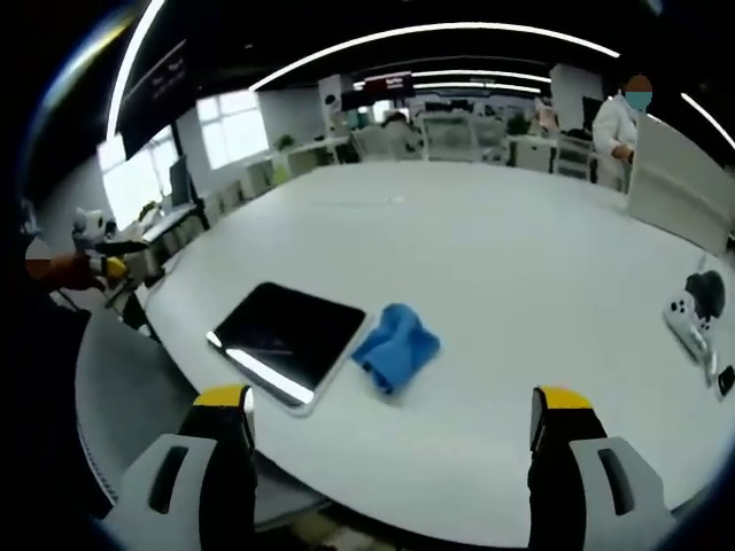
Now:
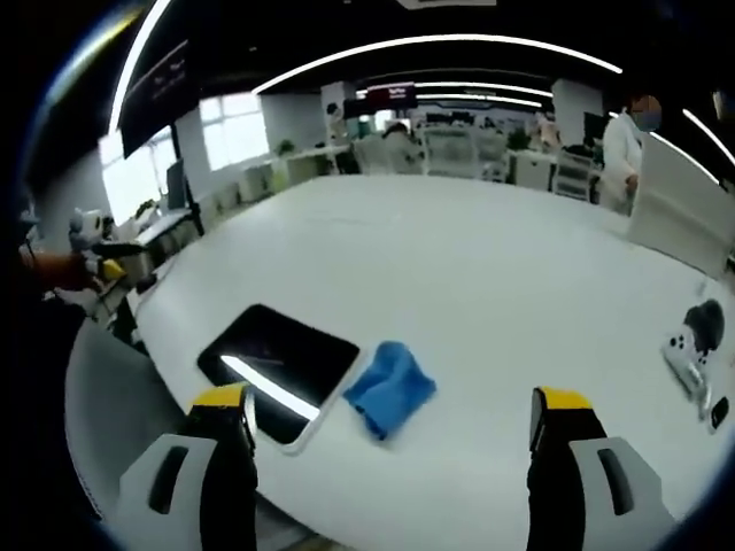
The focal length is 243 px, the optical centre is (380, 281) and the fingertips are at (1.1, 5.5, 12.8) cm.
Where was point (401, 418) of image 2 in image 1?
[408, 373]
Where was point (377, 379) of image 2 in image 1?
[383, 338]
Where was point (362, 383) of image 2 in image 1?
[368, 343]
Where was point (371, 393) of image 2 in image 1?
[378, 350]
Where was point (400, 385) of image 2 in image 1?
[405, 343]
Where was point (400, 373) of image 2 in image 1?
[404, 332]
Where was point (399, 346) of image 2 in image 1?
[403, 307]
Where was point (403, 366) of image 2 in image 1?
[408, 326]
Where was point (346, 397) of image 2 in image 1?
[353, 358]
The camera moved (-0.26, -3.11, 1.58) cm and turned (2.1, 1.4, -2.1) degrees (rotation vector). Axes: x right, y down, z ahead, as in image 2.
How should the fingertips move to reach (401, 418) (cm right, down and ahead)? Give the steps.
Same point in image 1: (408, 373)
Lens distortion: too large to triangulate
Depth by eye ≈ 21.5 cm
Right of the camera ≈ 2.1 cm
Down from the camera ≈ 13.7 cm
From the fingertips = (right, down, depth) - fingertips = (2.1, 13.7, 21.5) - (1.1, 5.5, 12.8) = (1.0, 8.2, 8.7) cm
If I closed now, would that point be between the fingertips? no
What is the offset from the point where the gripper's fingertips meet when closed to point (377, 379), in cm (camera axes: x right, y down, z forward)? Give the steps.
Same point in image 1: (383, 338)
Lens distortion: too large to triangulate
Depth by eye ≈ 25.0 cm
Right of the camera ≈ -0.4 cm
Down from the camera ≈ 10.7 cm
From the fingertips = (right, down, depth) - fingertips = (-0.4, 10.7, 25.0) - (1.1, 5.5, 12.8) = (-1.5, 5.2, 12.2) cm
If I closed now, would that point be between the fingertips? no
